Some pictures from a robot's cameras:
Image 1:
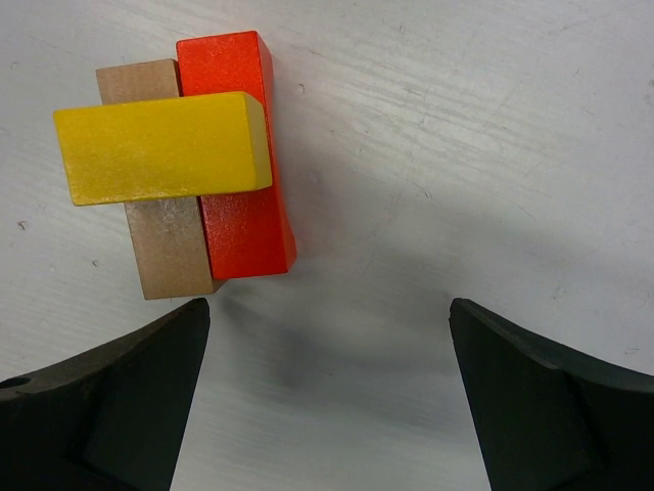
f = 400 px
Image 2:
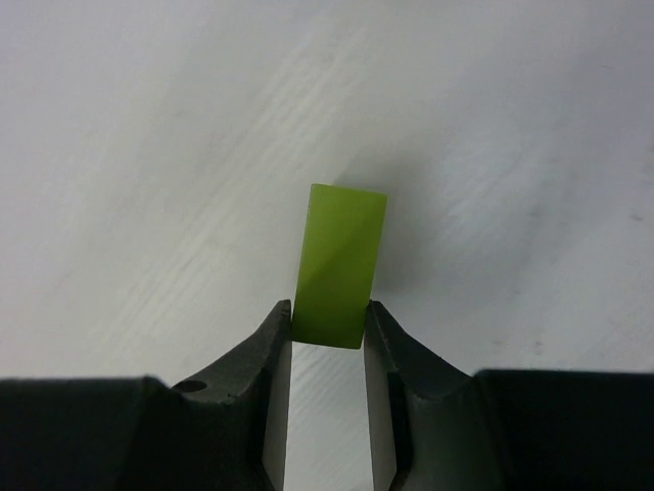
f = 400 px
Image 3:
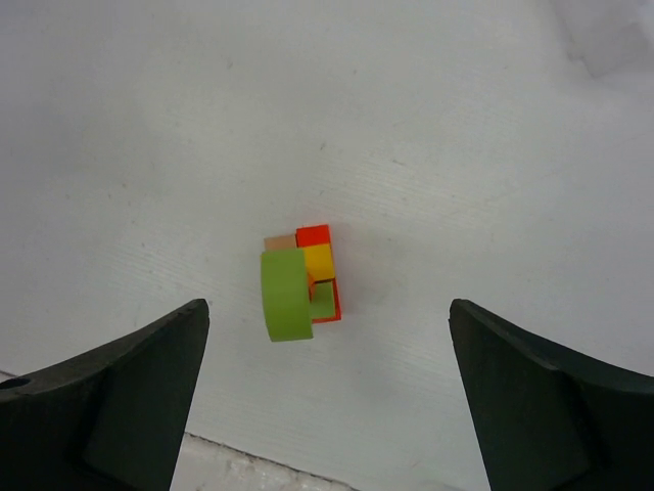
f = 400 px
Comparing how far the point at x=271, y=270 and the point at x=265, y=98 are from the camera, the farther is the point at x=265, y=98.
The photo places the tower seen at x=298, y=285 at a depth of 21.2 centimeters.
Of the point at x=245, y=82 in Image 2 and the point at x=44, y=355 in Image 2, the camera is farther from the point at x=44, y=355 in Image 2.
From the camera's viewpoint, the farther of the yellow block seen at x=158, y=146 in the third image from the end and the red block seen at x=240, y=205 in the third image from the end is the red block.
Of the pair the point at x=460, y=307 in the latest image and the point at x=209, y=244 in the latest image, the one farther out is the point at x=209, y=244 in the latest image.
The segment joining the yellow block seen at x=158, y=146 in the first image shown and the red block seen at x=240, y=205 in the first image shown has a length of 3.2 centimeters.
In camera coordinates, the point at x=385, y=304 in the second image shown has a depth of 15.6 centimeters.
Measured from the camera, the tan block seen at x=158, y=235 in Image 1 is 13.0 centimeters away.
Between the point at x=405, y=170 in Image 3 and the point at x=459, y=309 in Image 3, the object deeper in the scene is the point at x=405, y=170 in Image 3.
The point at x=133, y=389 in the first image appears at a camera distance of 9.3 centimeters.
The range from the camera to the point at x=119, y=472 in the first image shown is 8.7 centimeters.
